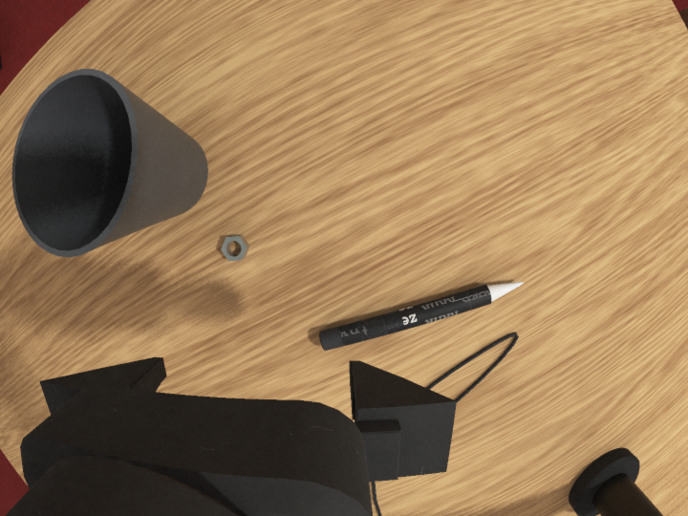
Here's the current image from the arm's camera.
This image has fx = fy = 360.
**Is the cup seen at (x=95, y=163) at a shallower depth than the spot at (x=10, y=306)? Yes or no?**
yes

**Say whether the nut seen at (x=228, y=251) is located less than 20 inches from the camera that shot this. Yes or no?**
yes

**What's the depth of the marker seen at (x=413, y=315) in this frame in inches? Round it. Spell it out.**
nine inches

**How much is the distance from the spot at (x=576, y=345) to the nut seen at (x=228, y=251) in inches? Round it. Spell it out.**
eleven inches

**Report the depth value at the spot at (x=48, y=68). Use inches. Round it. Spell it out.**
eight inches

